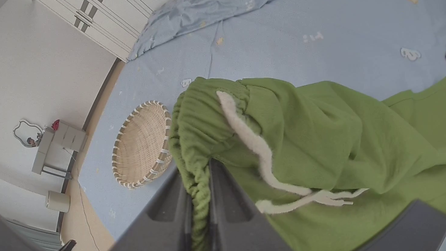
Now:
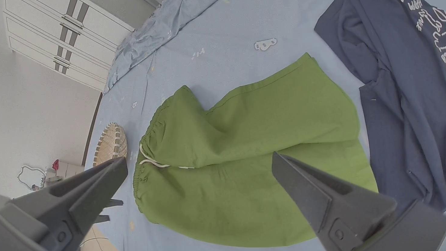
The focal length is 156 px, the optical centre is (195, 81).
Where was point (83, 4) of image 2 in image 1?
out of view
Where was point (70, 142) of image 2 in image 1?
[75, 105]
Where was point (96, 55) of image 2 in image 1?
[125, 17]
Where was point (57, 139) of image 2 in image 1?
[62, 99]
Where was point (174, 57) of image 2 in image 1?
[264, 34]
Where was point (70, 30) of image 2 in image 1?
out of view
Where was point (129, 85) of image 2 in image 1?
[174, 56]
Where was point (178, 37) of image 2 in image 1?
[265, 11]
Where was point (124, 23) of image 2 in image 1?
out of view
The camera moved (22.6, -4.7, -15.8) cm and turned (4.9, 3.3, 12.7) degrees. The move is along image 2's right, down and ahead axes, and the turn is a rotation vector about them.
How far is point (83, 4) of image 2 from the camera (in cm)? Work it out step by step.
In image 1: out of view, so can't triangulate
Depth by eye ≈ 109.0 cm
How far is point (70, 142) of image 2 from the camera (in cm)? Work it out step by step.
In image 1: (75, 105)
Lens distortion: too large to triangulate
Depth by eye ≈ 253.0 cm
